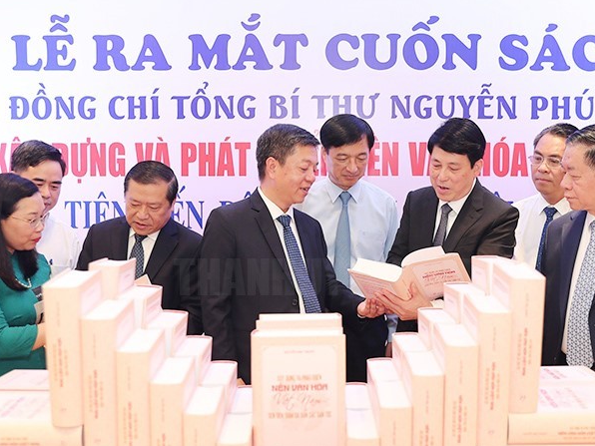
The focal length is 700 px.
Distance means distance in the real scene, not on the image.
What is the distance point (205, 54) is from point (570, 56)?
2.00 metres

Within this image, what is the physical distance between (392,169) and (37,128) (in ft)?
6.47

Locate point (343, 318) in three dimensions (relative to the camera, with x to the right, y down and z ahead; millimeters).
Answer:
(203, 417, 3049)

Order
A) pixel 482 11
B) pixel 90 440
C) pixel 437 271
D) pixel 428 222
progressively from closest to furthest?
pixel 90 440
pixel 437 271
pixel 428 222
pixel 482 11

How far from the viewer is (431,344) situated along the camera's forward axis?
1601 mm

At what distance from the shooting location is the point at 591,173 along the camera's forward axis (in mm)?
2393

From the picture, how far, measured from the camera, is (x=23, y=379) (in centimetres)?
173

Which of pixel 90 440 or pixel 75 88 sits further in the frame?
pixel 75 88

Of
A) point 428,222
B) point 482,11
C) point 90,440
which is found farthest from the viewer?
point 482,11

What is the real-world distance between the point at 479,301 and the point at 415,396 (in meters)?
0.24

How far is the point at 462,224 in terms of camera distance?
9.54 feet

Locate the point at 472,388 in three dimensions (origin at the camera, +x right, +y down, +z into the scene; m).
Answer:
(0.35, 0.33, 1.40)

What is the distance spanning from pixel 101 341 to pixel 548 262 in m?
1.77

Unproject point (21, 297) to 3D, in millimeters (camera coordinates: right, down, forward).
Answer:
(-925, 251, 2407)

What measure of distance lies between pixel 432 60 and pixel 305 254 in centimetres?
153

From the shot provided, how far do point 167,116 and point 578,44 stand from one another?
2.29 m

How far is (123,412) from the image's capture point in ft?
4.63

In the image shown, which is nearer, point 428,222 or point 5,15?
point 428,222

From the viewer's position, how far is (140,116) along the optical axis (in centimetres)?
391

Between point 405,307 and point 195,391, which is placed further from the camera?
point 405,307

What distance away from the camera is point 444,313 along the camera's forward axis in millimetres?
1708

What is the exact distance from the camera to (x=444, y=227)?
117 inches

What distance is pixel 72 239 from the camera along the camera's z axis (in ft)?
11.7
